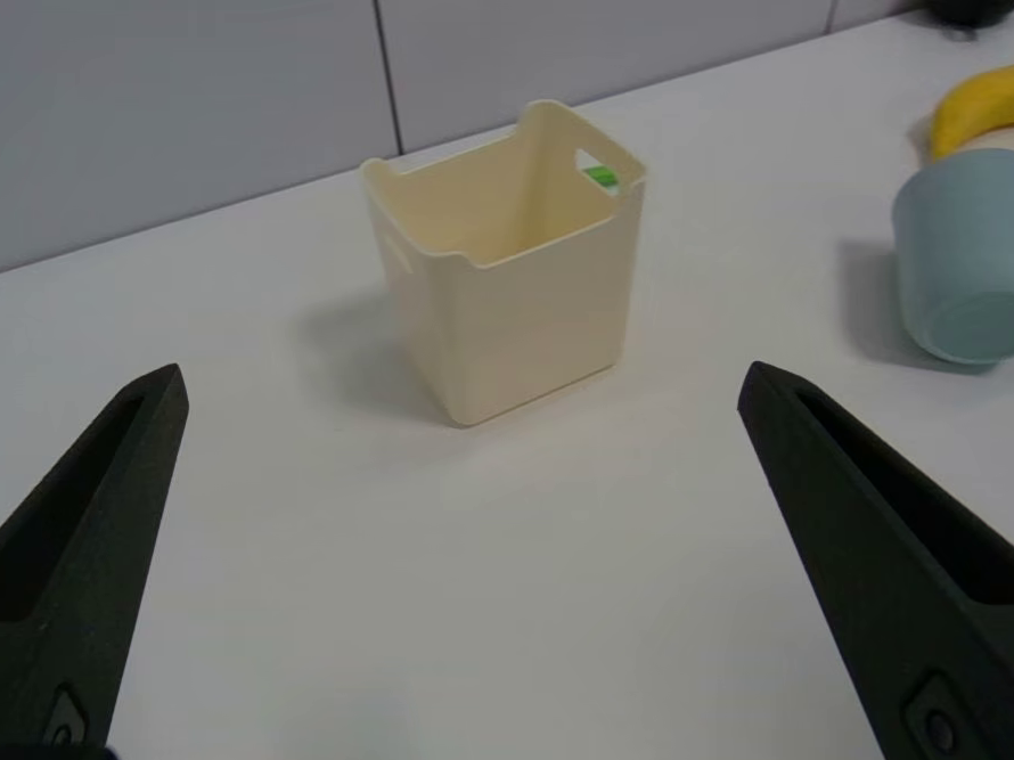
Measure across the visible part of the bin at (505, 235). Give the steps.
Actual size: about 13.9 cm
Opposite edges: (486, 144), (569, 382)
Apparent size = sqrt((569 - 486)^2 + (382 - 144)^2) = 252 px
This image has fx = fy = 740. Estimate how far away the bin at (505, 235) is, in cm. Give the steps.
Depth = focal length * actual size / apparent size = 740 * 13.9 / 252 = 40.8 cm
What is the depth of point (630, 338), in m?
0.442
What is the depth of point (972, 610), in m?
0.072
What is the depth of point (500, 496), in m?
0.380
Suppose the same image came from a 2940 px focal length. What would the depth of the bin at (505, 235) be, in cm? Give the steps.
Depth = focal length * actual size / apparent size = 2940 * 13.9 / 252 = 162.2 cm
